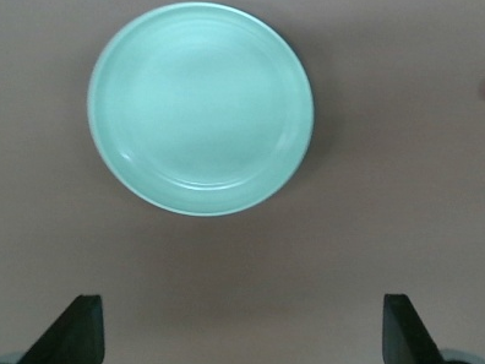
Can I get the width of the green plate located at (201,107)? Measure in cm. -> 19.8 centimetres
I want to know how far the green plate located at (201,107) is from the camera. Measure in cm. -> 44.1 centimetres
